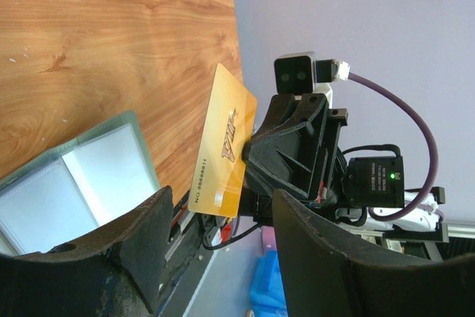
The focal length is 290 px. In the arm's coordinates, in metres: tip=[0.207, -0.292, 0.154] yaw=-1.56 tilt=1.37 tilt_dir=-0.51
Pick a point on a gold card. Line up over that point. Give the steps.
Gold card: pixel (214, 195)
Spot straight below the gripper: (45, 193)
Error right in the picture ≈ 0.016 m
Error up in the picture ≈ 0.000 m
Picture right, in the arm's axes = (cos(yaw), sin(yaw)) = (cos(-1.56), sin(-1.56)) = (0.011, -1.000)
Picture up, in the arm's axes = (-sin(yaw), cos(yaw)) = (1.000, 0.011)
Move = error right * picture right + error up * picture up = 0.016 * (0.011, -1.000) + 0.000 * (1.000, 0.011) = (0.000, -0.016) m
Goal = tip + move = (0.207, -0.292) + (0.000, -0.016) = (0.207, -0.308) m
Length of the move = sqrt(0.000^2 + (-0.016)^2) = 0.016 m
Lined up before moving (within 0.02 m)? 0.016 < 0.02, so yes
